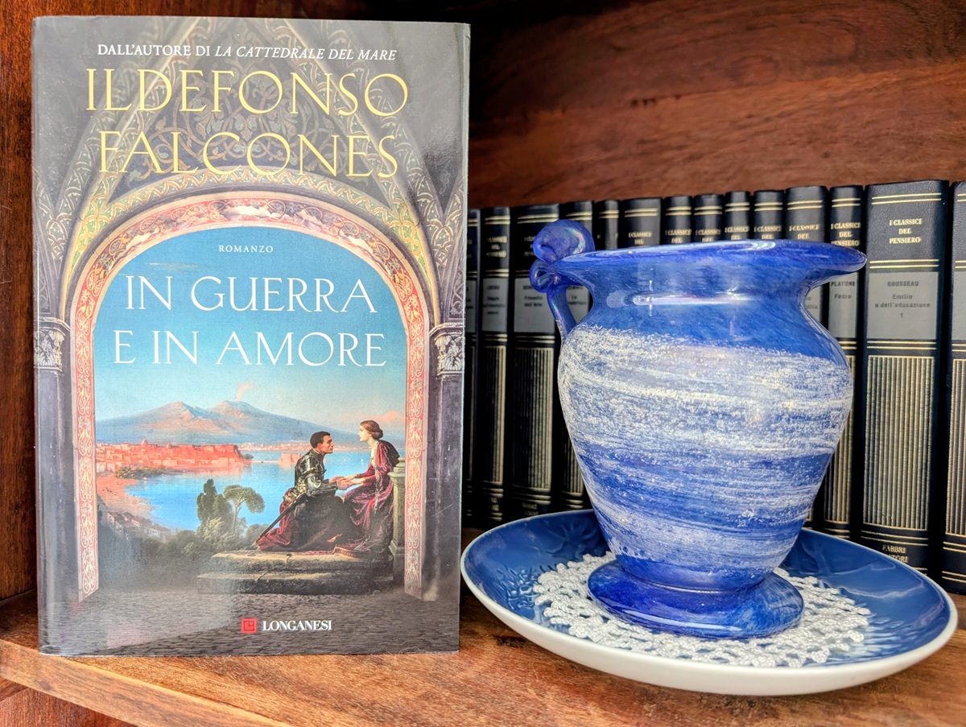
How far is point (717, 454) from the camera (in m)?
0.219
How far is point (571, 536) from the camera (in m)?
0.262
